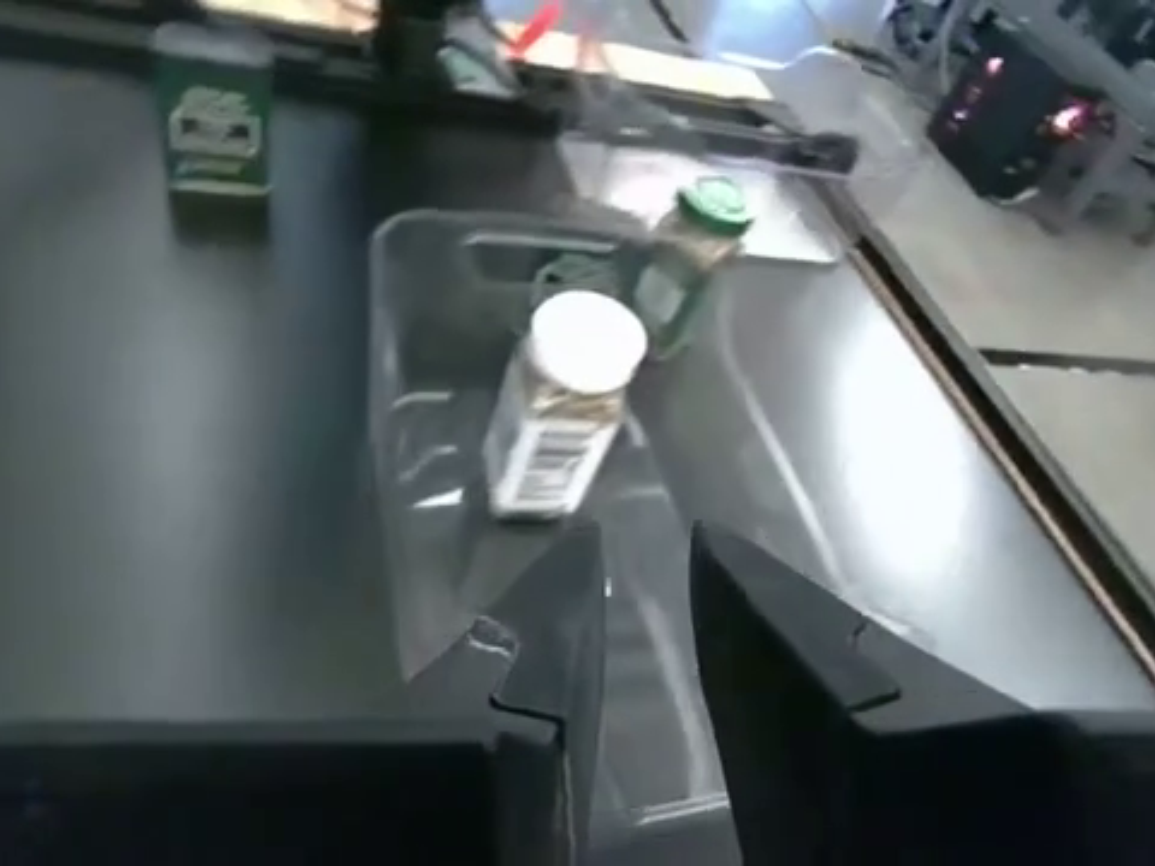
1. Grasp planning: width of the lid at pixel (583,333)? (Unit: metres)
about 0.046 metres
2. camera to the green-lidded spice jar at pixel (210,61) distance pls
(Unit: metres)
about 0.410 metres
